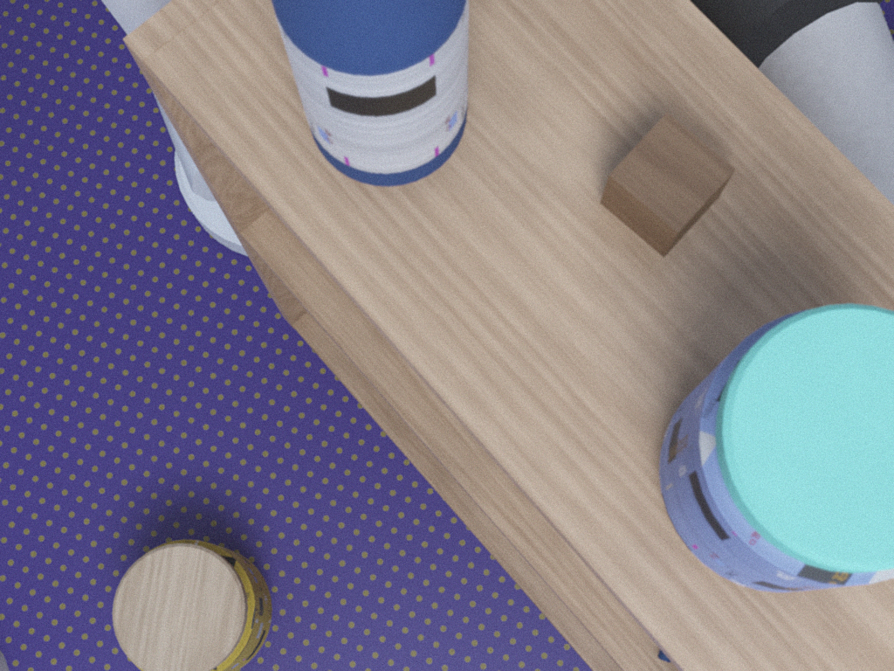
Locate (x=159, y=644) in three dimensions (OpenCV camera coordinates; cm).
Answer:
(-17.5, 18.8, 80.3)

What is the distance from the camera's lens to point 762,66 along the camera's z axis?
701 mm

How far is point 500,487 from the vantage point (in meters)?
0.687

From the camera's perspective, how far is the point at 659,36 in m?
0.499

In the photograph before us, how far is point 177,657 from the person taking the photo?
80.1cm

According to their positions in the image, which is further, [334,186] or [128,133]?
[128,133]

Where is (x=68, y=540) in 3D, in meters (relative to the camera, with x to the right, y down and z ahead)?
(-0.263, 0.142, 0.918)

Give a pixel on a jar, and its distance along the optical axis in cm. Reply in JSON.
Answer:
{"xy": [791, 454], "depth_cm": 35.9}

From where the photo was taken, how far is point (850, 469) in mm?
358

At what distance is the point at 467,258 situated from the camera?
1.579 ft

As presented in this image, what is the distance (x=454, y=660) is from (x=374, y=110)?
564mm

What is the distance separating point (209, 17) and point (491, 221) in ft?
0.441

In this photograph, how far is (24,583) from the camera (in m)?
0.912

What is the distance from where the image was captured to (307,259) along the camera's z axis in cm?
71.4

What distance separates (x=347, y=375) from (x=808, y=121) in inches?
19.45

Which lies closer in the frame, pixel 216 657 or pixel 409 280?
pixel 409 280

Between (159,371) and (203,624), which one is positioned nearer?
(203,624)
